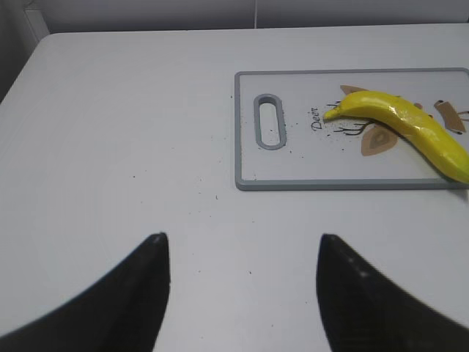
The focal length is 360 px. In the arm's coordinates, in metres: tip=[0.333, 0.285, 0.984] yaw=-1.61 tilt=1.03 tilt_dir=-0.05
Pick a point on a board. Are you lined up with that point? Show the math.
Board: pixel (292, 171)
Where the gripper would land if lowered straight down: below the image
Gap right in the image ~ 0.071 m
Gap up in the image ~ 0.216 m
Image right, in the arm's axes = (cos(yaw), sin(yaw)) = (cos(-1.61), sin(-1.61)) = (-0.039, -0.999)
Image up, in the arm's axes = (-sin(yaw), cos(yaw)) = (0.999, -0.039)
Move = gap right * image right + gap up * image up = 0.071 * (-0.039, -0.999) + 0.216 * (0.999, -0.039) = (0.213, -0.079) m
New position = tip + move = (0.333, 0.285) + (0.213, -0.079) = (0.546, 0.206) m
Distance to move = sqrt(0.213**2 + (-0.079)**2) = 0.227 m
Lined up (within 0.02 m)? 0.227 >= 0.02, so no
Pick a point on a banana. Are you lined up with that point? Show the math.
Banana: pixel (407, 128)
Where the gripper would land if lowered straight down: below the image
Gap right in the image ~ 0.214 m
Gap up in the image ~ 0.269 m
Image right, in the arm's axes = (cos(yaw), sin(yaw)) = (cos(-1.61), sin(-1.61)) = (-0.039, -0.999)
Image up, in the arm's axes = (-sin(yaw), cos(yaw)) = (0.999, -0.039)
Move = gap right * image right + gap up * image up = 0.214 * (-0.039, -0.999) + 0.269 * (0.999, -0.039) = (0.260, -0.224) m
New position = tip + move = (0.333, 0.285) + (0.260, -0.224) = (0.593, 0.061) m
Distance to move = sqrt(0.260**2 + (-0.224)**2) = 0.343 m
Lined up (within 0.02 m)? 0.343 >= 0.02, so no
